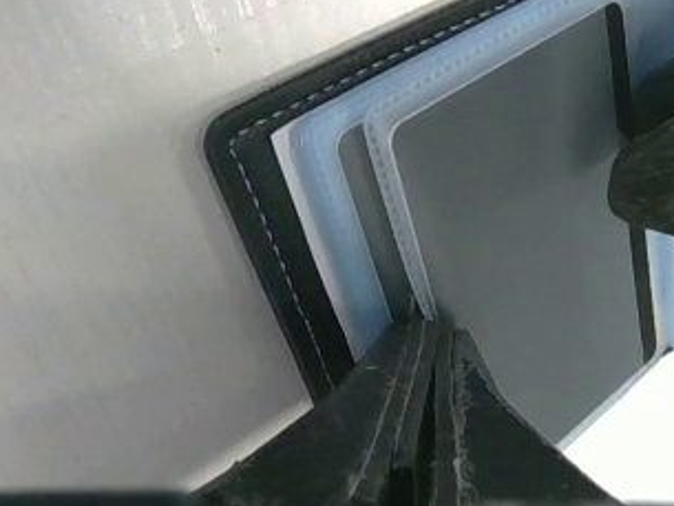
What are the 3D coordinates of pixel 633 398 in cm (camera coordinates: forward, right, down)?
(21.0, 7.5, 3.7)

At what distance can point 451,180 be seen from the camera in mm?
145

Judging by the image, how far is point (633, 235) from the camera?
0.174 metres

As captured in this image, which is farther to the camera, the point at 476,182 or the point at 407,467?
the point at 476,182

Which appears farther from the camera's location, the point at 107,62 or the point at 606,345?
the point at 606,345

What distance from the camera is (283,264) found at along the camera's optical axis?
14.0 cm

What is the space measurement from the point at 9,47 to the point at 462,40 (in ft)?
0.220

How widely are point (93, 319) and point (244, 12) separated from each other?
4.9 centimetres

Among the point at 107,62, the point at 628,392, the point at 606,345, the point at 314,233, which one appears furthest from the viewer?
the point at 628,392

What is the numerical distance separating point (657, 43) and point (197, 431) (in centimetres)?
11.0

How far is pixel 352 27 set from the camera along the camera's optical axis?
0.439 ft

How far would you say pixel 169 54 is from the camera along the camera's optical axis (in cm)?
12.2

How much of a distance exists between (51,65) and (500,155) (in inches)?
2.84

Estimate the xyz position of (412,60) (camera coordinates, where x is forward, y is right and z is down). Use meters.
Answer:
(0.137, 0.012, -0.031)

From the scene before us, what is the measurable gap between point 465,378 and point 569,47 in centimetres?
6.9

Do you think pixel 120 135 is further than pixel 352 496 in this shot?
Yes

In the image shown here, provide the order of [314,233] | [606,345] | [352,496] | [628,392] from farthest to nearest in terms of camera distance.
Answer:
[628,392]
[606,345]
[314,233]
[352,496]

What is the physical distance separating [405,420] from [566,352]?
0.086 meters

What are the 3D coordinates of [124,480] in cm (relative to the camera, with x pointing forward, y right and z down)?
(14.5, -3.3, 3.7)

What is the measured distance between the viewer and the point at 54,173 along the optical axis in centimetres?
12.1

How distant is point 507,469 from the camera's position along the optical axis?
8.1cm

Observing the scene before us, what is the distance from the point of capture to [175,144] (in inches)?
5.04

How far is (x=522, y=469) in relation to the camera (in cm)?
8.1
